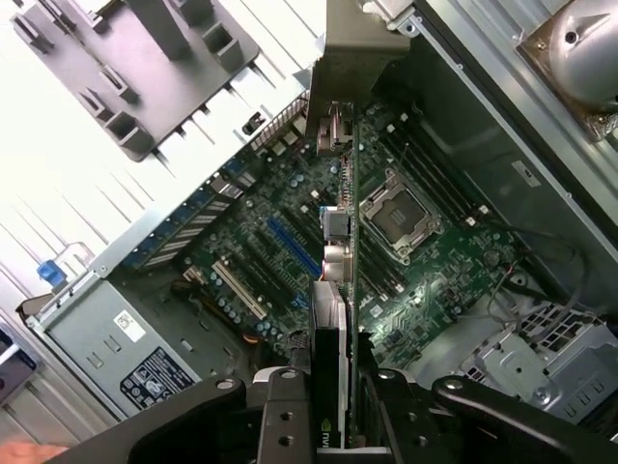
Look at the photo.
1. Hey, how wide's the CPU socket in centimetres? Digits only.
8
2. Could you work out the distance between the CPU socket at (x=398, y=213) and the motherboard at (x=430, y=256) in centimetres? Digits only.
7
